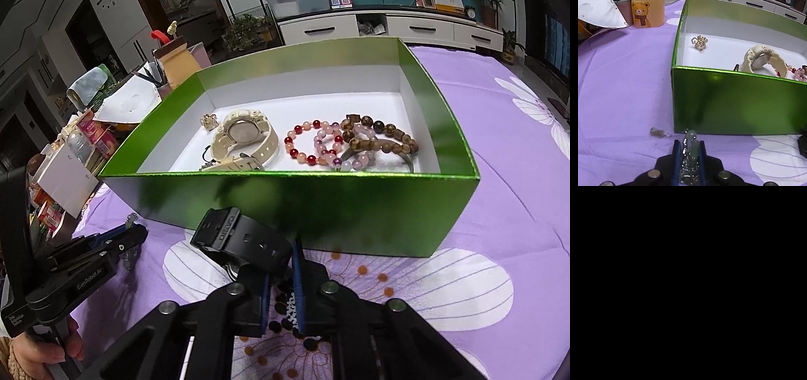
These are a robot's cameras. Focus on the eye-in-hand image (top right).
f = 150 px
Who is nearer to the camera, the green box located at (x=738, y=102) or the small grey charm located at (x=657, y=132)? green box
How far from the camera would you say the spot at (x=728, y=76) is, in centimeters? 8.7
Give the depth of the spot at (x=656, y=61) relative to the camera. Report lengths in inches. 8.2
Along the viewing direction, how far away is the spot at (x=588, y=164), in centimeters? 10.3
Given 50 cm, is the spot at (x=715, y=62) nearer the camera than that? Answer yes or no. yes
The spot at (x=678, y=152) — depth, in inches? 4.0
